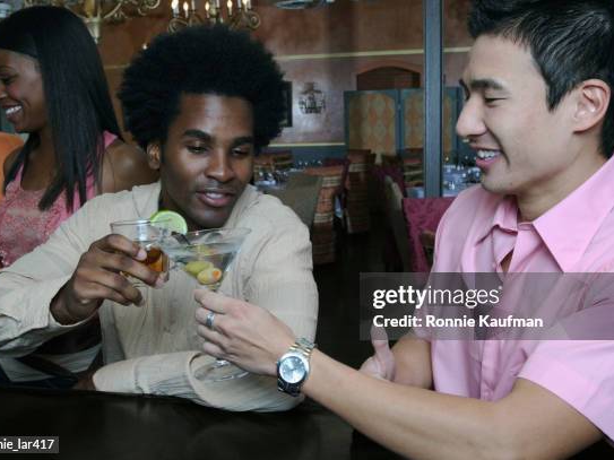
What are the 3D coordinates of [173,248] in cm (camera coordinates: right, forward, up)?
(-26, 137, -4)

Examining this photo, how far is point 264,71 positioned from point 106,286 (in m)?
0.67

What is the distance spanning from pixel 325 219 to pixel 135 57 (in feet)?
22.5

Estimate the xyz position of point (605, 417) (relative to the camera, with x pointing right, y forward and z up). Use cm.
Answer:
(45, 109, -29)

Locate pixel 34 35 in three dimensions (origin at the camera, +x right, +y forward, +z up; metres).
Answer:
(-0.84, 2.17, 0.60)

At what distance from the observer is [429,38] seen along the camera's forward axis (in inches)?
150

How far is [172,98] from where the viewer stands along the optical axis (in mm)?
1735

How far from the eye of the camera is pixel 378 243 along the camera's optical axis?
10234 millimetres

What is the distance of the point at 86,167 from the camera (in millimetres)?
2184

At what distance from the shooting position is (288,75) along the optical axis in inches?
592

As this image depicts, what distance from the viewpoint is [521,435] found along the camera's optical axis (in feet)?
3.50

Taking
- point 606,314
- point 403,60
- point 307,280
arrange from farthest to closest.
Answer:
1. point 403,60
2. point 307,280
3. point 606,314

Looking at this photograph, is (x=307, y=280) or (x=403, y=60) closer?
(x=307, y=280)

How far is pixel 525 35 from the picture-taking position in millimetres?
1273

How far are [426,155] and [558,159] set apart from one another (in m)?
2.76

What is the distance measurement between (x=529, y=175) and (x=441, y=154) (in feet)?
9.08

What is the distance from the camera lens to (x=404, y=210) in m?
3.64

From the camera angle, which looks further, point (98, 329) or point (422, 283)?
point (422, 283)

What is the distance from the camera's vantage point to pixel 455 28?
13.5 m

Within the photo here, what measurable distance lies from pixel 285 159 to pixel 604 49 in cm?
1140

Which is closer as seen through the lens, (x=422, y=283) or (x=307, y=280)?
(x=307, y=280)

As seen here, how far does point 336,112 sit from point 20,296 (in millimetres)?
14188

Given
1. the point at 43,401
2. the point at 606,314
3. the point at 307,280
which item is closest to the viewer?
the point at 606,314
